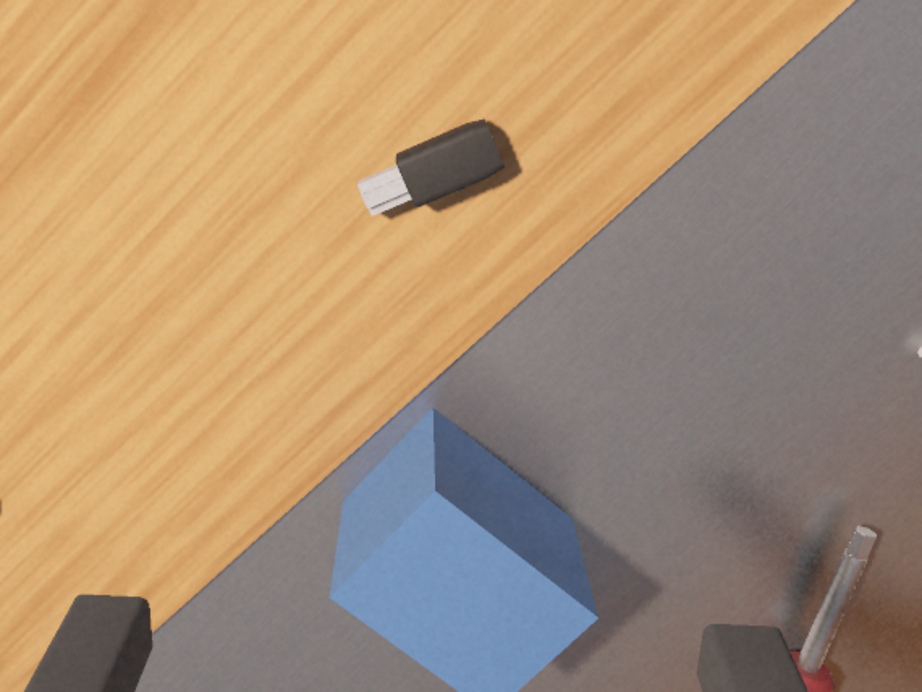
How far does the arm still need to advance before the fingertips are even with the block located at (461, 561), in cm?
The block located at (461, 561) is 17.7 centimetres ahead.
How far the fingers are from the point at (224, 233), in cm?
Around 24.9 centimetres, I'd say.
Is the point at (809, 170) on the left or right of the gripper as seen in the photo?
Right, I think.
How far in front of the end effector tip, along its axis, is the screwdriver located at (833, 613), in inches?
About 8.8 inches, forward only.
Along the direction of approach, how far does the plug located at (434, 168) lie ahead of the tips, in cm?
The plug located at (434, 168): 22.5 centimetres.
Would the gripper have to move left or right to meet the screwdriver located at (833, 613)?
Hmm, right.
